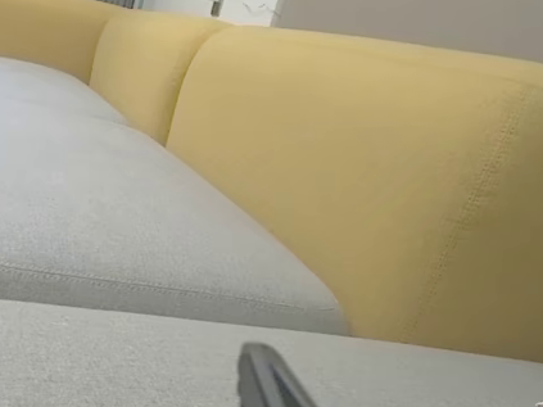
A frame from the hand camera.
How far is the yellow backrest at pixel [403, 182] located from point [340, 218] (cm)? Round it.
The distance from the yellow backrest at pixel [403, 182] to point [340, 218] is 12 cm.
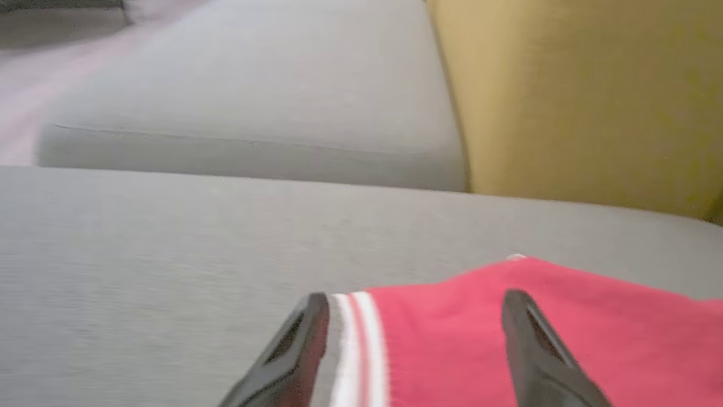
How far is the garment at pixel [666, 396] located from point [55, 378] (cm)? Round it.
The distance from the garment at pixel [666, 396] to point [55, 378] is 28 cm.
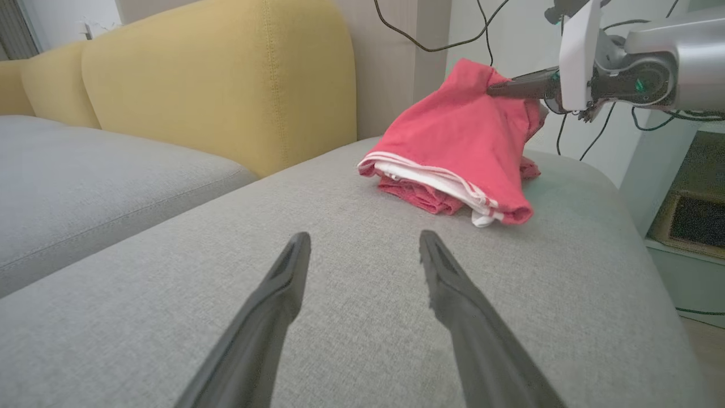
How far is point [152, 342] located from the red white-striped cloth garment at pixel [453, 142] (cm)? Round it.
The distance from point [152, 342] to the red white-striped cloth garment at pixel [453, 142] is 31 cm.
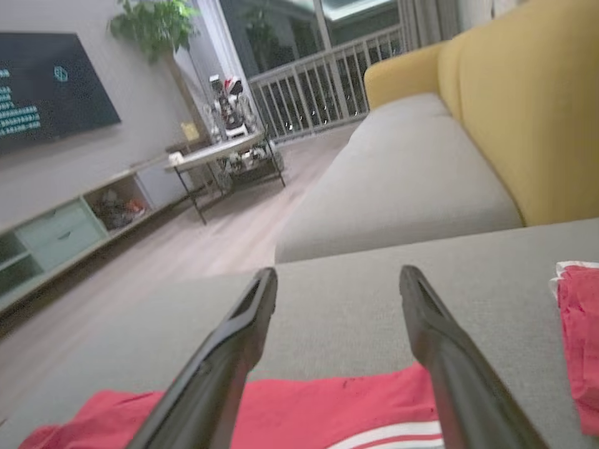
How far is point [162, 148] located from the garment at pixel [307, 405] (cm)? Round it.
The distance from point [162, 148] to the garment at pixel [307, 405] is 325 cm.
